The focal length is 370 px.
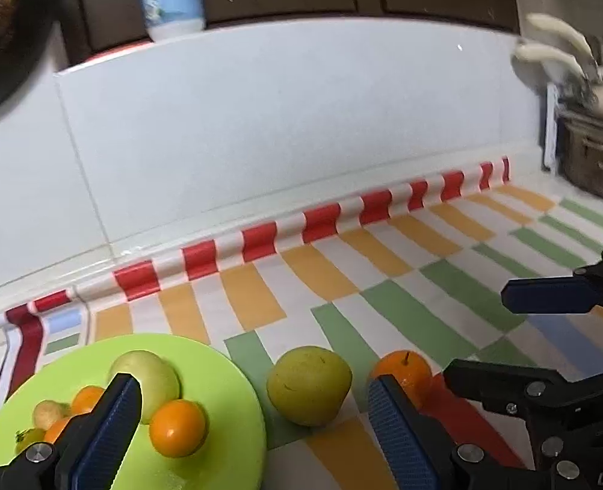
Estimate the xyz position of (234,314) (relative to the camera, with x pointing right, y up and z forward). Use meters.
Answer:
(-0.059, -0.062, 0.321)

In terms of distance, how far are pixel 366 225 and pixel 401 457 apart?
1.228ft

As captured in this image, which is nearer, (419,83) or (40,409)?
(40,409)

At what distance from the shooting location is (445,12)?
1.563ft

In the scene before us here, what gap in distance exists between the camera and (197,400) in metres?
0.224

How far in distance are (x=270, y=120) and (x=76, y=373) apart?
306 mm

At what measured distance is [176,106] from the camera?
0.327 metres

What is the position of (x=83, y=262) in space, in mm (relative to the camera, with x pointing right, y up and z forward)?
(-228, -15, 342)

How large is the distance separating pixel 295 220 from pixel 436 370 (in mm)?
221

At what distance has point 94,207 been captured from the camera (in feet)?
1.074

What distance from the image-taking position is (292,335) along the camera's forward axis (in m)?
0.289

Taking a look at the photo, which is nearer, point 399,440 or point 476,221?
point 399,440

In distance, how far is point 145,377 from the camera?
8.11 inches

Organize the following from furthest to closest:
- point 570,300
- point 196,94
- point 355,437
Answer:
point 196,94, point 355,437, point 570,300

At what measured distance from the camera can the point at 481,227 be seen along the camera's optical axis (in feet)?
1.364

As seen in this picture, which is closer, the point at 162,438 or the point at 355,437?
the point at 162,438

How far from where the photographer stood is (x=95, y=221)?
0.333m

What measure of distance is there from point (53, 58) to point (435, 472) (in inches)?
15.59

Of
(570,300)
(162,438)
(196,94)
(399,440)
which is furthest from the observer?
(196,94)

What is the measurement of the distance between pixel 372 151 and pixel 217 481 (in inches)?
15.32

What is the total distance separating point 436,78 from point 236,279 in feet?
1.200

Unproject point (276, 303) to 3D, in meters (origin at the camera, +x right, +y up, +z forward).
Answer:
(-0.022, -0.053, 0.329)

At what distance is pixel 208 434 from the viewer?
199 millimetres
